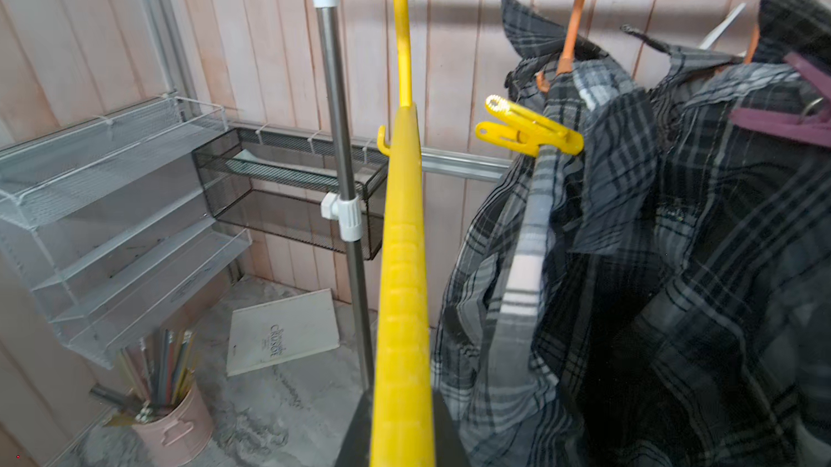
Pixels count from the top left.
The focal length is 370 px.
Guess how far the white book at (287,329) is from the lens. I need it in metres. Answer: ~0.798 m
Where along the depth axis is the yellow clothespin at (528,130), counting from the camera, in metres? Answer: ~0.208 m
